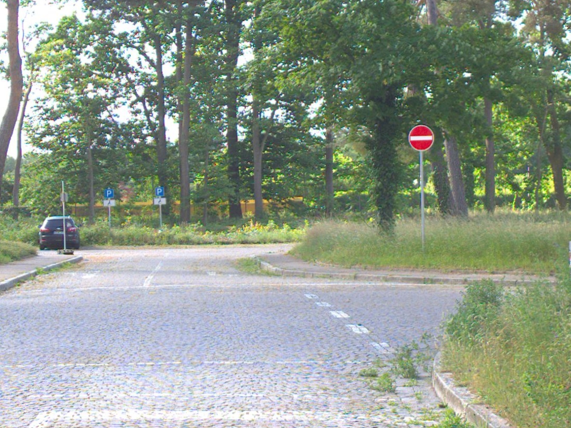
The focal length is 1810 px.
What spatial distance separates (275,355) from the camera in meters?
18.6

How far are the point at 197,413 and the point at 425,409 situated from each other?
6.27 feet

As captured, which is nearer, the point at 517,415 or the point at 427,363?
the point at 517,415

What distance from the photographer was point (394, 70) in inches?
1719

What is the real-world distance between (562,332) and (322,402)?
6.92 ft

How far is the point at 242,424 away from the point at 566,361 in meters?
2.31

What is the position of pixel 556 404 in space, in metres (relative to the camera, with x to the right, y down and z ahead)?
(1.78, 1.24, 11.99)

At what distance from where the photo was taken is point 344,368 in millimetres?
17275

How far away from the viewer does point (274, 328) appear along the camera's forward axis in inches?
895

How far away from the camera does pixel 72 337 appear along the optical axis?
70.0 feet

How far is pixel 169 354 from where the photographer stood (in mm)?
18682

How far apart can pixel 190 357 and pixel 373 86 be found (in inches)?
1027

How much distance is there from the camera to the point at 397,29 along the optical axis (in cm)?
4416

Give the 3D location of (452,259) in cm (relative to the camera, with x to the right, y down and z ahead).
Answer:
(379, 103, 4149)

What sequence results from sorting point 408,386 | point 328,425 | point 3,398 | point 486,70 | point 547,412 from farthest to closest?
1. point 486,70
2. point 408,386
3. point 3,398
4. point 328,425
5. point 547,412

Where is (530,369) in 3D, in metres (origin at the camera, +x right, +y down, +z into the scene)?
(1.84, 1.17, 13.77)

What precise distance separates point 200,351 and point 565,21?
62.6 meters

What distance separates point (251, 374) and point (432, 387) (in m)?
1.75

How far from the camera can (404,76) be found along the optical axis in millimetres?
43557

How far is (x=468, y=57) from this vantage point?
44.0 meters

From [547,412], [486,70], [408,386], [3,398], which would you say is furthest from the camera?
[486,70]

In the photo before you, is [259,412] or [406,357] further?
[406,357]
